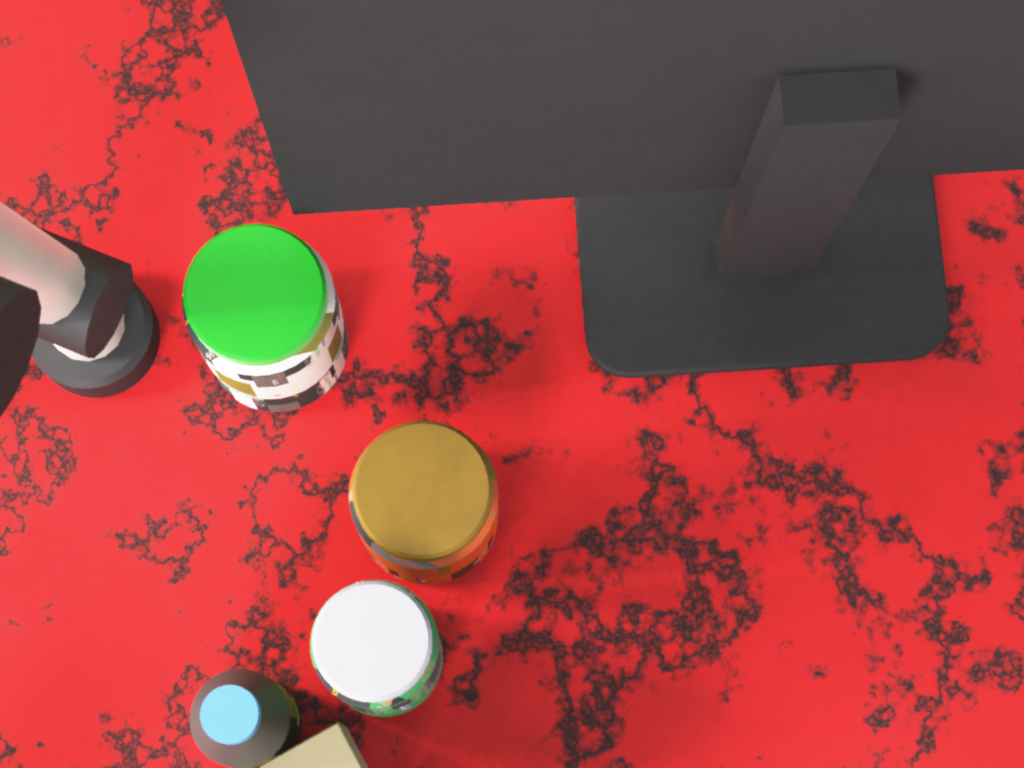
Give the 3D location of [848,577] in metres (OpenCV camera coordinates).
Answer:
(0.198, 0.114, 1.135)

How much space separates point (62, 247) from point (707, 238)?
39.1cm

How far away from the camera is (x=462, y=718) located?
1.115 metres

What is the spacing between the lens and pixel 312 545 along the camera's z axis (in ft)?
3.728

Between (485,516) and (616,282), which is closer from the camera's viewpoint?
(485,516)

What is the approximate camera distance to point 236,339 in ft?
3.393

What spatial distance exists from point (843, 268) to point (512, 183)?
0.240 metres

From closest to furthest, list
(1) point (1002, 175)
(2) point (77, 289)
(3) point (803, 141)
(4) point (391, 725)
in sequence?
1. (3) point (803, 141)
2. (2) point (77, 289)
3. (4) point (391, 725)
4. (1) point (1002, 175)

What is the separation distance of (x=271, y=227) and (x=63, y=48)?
24.7 centimetres

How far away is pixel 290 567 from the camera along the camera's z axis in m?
1.133

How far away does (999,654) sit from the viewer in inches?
44.34

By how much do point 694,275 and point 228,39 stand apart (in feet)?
1.070

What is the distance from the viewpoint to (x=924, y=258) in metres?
1.167

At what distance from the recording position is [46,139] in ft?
3.901

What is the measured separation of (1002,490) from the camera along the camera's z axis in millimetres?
1147

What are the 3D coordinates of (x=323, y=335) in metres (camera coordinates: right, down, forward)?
(-0.103, -0.027, 1.055)

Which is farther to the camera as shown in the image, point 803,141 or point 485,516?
point 485,516

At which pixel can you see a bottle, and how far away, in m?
[244,719], 0.994 m
